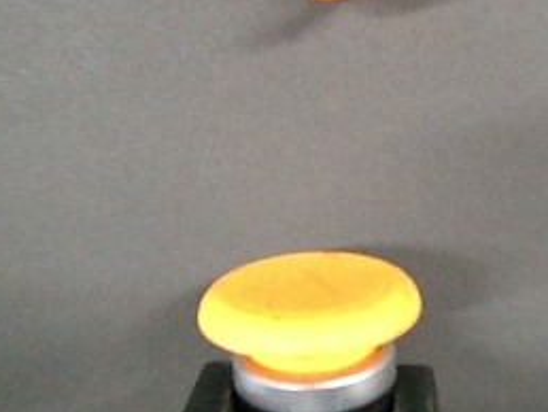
Next: depth of pixel <109, 62> minus depth of pixel <275, 362>. 1.2 in, approximately.
distance from camera to pixel <391, 196>? Around 6.8 in.
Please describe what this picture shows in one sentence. The picture shows a yellow, mushroom-shaped push button with a silver collar and black parts beneath it, set against a plain grey surface, with a sliver of something orange at the top edge.
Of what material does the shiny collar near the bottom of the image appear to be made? Silver-coloured metal
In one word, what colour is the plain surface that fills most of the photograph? Grey
Is the yellow-capped button at <309, 347> or pixel <22, 200> the nearer one? The yellow-capped button at <309, 347>, it seems.
